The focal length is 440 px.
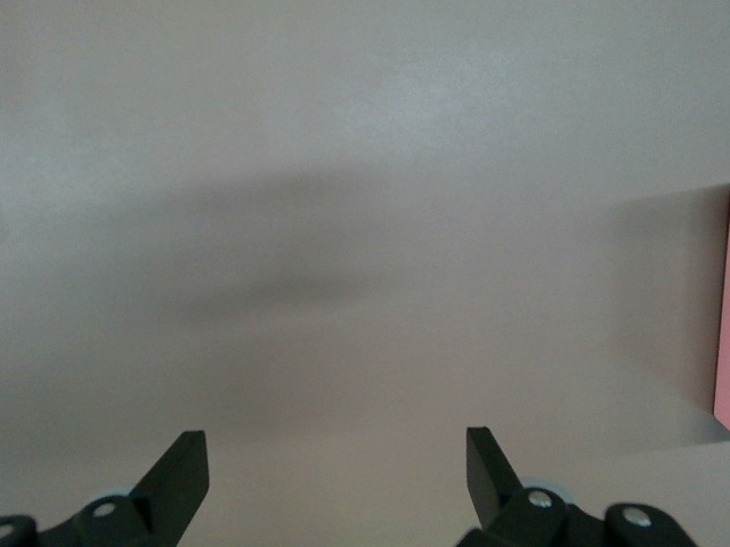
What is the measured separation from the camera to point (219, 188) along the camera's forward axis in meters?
0.468

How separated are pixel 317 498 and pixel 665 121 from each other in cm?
60.5

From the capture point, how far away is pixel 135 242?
1.584 ft

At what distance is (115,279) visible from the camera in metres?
0.495

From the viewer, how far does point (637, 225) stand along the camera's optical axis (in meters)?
0.484

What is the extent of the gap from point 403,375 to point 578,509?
421mm

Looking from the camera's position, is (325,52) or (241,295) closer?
(325,52)

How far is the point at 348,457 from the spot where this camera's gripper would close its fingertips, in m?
0.437

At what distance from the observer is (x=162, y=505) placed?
118mm

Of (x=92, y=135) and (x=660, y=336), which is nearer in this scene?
(x=92, y=135)

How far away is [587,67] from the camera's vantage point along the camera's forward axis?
0.439m

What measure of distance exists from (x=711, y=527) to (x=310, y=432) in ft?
1.850

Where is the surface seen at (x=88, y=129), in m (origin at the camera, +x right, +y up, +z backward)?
(-0.287, 0.150, -0.449)

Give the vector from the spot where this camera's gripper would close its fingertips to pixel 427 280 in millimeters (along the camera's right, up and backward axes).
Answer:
(78, 53, -336)

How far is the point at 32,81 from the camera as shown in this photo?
0.436 metres

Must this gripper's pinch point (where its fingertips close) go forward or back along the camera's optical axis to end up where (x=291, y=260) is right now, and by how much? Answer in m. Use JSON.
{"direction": "forward", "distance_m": 0.327}

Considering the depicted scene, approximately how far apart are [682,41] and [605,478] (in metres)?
0.520

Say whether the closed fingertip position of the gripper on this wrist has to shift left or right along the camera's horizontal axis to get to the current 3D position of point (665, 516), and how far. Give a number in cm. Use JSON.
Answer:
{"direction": "right", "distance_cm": 7.6}

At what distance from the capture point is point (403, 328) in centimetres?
51.5

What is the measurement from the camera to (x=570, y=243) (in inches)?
19.26

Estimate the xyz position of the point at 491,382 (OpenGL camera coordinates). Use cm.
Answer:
(15.0, -13.0, -53.6)

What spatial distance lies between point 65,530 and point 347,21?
0.447 meters

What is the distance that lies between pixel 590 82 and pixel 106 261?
54.9 centimetres

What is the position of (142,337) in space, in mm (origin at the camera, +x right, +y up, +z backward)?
(-265, -73, -515)
